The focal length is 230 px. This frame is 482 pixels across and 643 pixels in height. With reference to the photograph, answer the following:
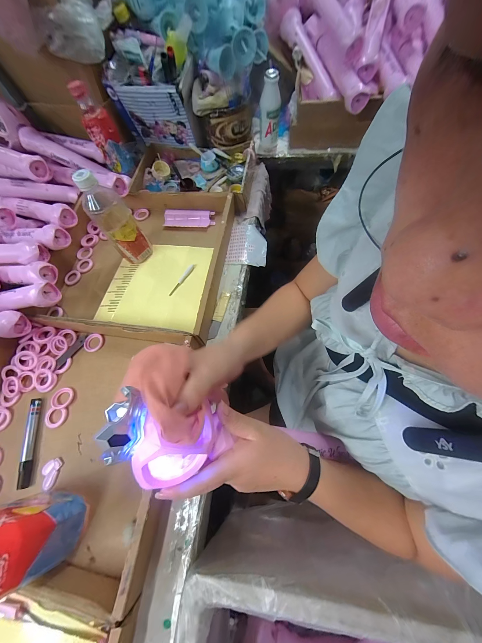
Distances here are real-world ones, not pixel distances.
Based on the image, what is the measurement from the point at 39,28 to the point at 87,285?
1.493 ft

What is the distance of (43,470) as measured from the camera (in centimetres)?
36.7

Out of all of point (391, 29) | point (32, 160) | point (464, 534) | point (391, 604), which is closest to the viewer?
point (464, 534)

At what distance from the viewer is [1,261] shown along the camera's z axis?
1.459 feet

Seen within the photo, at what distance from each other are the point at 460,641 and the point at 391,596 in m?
0.06

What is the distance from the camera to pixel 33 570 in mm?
261

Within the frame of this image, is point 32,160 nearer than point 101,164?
Yes

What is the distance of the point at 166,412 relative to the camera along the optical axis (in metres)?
0.19

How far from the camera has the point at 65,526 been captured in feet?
0.98

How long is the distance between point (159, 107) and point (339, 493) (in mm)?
786

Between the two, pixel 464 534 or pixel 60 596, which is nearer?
pixel 464 534

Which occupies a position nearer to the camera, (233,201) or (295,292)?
(295,292)

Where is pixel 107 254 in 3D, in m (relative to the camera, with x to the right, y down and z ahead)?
(-0.312, -0.157, 0.536)

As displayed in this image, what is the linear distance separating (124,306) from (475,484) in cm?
52.1

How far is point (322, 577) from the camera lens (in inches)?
11.62

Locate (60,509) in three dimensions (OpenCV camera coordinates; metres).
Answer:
(-0.239, 0.249, 0.304)

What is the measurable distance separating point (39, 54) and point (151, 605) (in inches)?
36.80

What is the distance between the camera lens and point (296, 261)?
1.03m

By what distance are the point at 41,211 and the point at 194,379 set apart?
1.865ft

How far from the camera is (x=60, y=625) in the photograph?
271mm

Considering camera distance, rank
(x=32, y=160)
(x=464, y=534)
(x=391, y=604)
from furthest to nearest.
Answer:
(x=32, y=160), (x=391, y=604), (x=464, y=534)

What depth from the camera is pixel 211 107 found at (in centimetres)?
53.3

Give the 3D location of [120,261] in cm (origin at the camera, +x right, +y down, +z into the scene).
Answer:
(-27.8, -13.8, 52.9)
